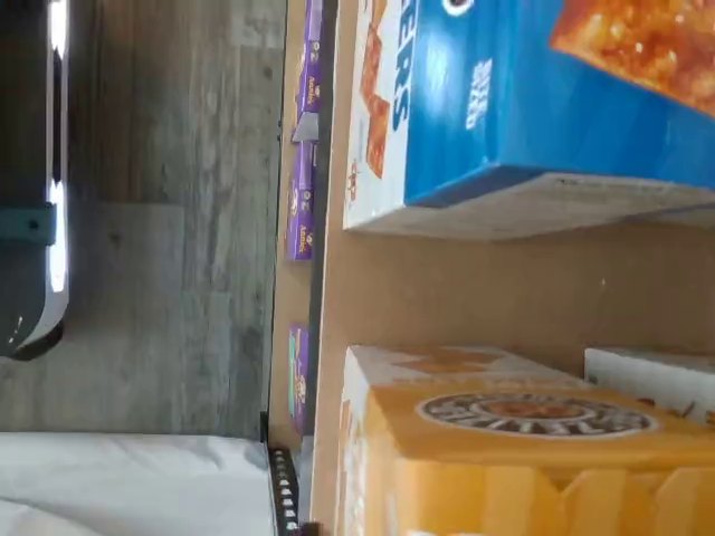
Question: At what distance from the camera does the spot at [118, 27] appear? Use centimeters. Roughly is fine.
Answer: Approx. 102 centimeters.

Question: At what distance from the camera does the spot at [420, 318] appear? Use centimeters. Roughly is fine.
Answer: Approx. 34 centimeters.

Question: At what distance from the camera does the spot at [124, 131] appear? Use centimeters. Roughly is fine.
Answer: Approx. 102 centimeters.

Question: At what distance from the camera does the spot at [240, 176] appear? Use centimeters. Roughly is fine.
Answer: Approx. 105 centimeters.

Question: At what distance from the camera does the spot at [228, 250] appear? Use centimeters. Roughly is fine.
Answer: Approx. 105 centimeters.

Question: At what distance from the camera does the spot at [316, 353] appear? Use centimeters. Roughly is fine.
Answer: Approx. 36 centimeters.

